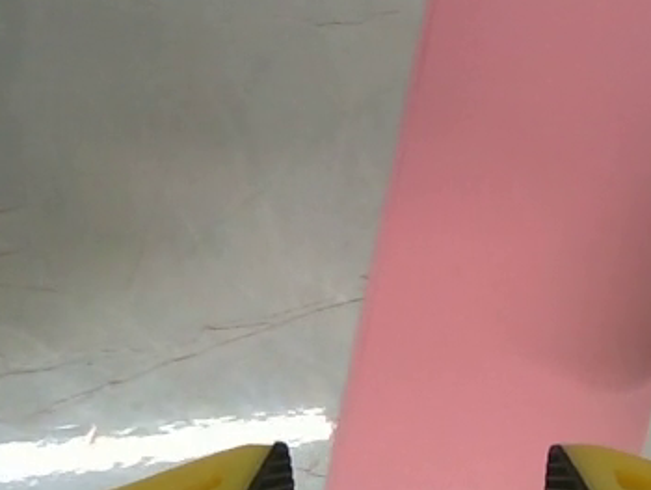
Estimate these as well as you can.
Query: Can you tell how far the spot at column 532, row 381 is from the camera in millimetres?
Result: 176mm
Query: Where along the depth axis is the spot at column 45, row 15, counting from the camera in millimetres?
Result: 108mm
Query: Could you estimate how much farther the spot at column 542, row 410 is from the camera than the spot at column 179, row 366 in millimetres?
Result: 47mm
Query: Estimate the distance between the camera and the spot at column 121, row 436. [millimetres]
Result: 132mm
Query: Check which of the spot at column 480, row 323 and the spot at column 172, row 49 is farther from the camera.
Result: the spot at column 480, row 323
